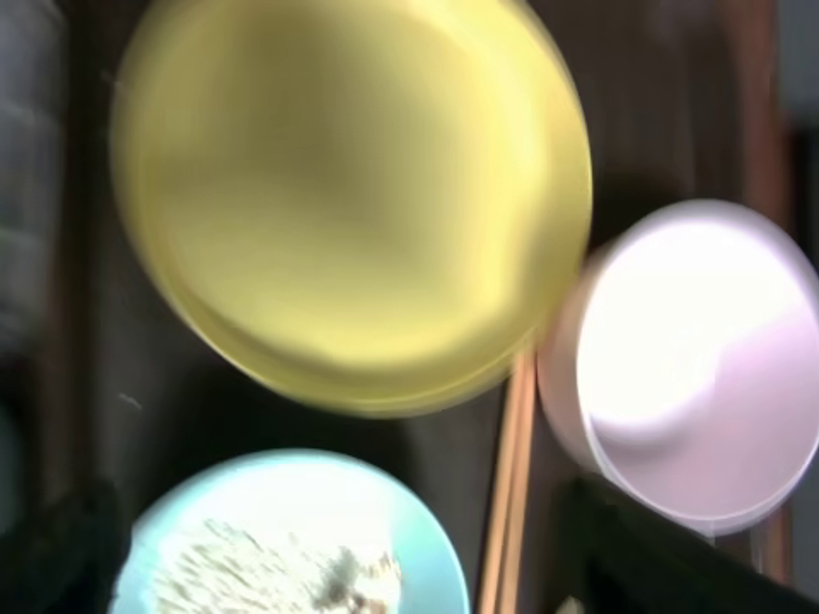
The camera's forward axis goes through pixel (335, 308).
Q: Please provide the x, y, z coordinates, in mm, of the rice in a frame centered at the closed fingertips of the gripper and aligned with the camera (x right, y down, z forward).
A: [-39, 66, 115]
